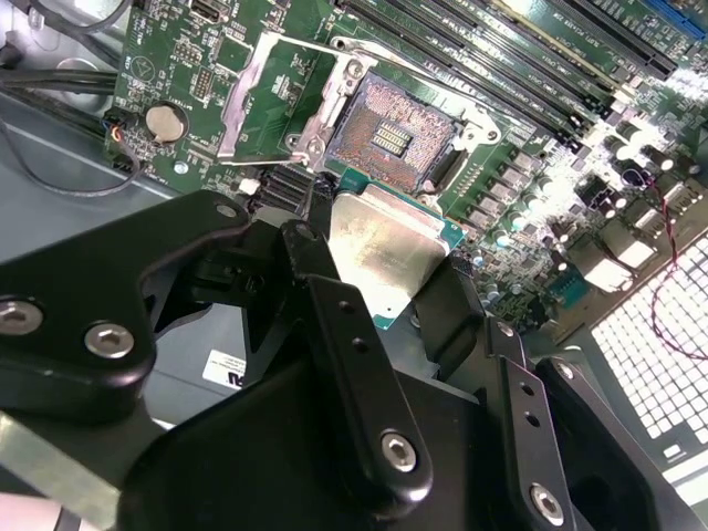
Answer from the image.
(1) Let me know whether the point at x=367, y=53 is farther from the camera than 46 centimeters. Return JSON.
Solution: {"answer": false}
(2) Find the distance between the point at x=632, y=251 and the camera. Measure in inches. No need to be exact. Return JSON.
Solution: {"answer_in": 10}
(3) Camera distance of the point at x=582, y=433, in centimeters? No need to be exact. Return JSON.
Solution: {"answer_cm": 10}
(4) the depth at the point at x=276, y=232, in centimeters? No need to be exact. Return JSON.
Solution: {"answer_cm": 12}
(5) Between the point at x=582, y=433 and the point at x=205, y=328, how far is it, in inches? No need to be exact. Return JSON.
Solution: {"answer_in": 6}
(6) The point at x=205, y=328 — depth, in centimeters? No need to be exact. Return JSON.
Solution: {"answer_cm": 20}
